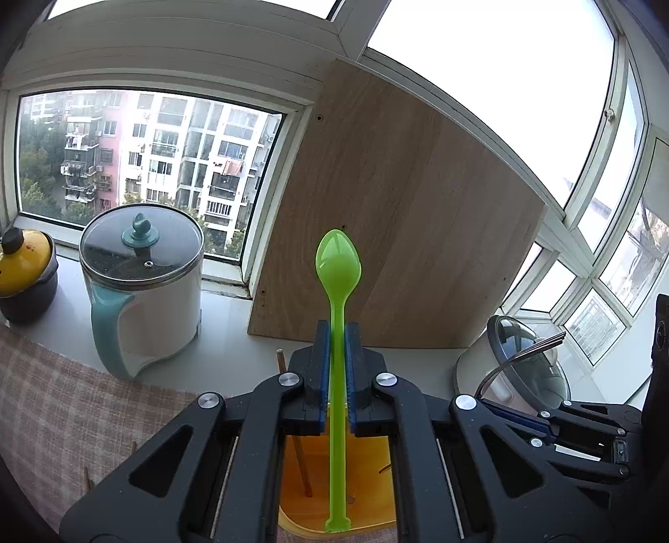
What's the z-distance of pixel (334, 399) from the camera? 10.9 cm
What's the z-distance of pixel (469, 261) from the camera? 43.3 cm
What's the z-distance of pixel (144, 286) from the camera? 19.6 cm
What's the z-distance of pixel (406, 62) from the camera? 32.3 cm
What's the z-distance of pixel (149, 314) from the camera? 21.3 cm
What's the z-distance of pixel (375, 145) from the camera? 29.7 cm
